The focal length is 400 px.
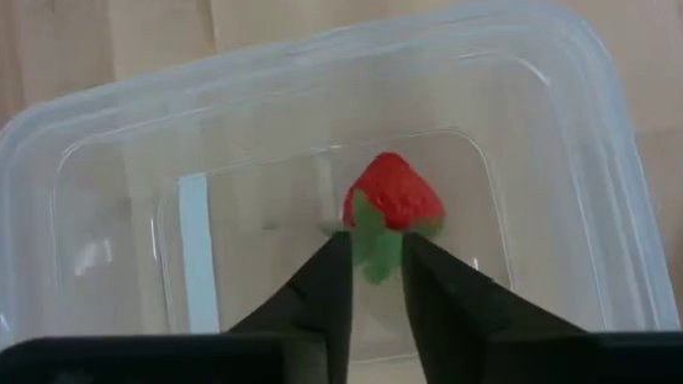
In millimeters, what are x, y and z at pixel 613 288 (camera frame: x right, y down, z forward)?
(97, 34, 141)

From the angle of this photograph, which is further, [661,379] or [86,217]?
[86,217]

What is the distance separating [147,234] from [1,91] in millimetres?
103

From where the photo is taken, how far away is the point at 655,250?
0.315ft

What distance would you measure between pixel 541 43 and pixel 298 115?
0.289ft

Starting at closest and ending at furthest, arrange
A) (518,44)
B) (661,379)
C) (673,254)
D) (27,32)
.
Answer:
(661,379) → (518,44) → (673,254) → (27,32)

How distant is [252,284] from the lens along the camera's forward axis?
160mm

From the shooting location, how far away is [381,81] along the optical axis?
14.1 cm

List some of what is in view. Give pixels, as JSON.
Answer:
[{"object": "clear tupperware", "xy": [67, 170]}]

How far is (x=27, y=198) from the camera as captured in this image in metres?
0.121

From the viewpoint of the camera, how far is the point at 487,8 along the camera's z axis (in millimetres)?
102

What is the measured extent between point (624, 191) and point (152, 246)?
164mm

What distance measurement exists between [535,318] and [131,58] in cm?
18.1

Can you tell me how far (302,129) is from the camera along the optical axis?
0.516ft

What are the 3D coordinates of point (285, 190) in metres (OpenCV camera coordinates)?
(-0.022, -0.001, 0.161)

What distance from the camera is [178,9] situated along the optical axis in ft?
0.568

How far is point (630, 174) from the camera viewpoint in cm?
9.7

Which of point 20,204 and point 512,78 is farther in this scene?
point 512,78
